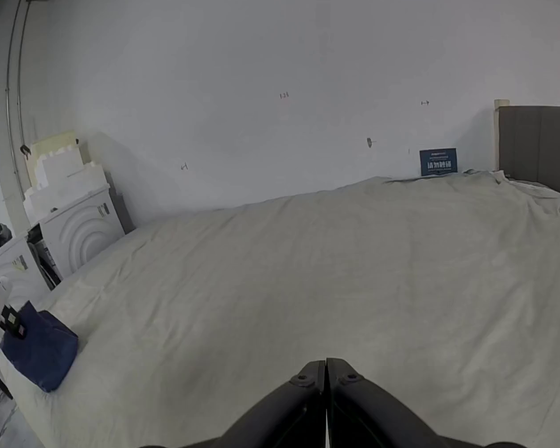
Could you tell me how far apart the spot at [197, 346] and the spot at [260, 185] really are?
38.0 inches.
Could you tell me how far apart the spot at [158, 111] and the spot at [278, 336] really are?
55.5 inches.
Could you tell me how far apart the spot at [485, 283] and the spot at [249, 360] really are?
15.1 inches.
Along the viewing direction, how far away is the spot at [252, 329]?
15.0 inches.
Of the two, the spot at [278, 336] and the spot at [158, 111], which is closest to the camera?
The spot at [278, 336].
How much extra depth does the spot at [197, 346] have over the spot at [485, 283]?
3.1 inches.
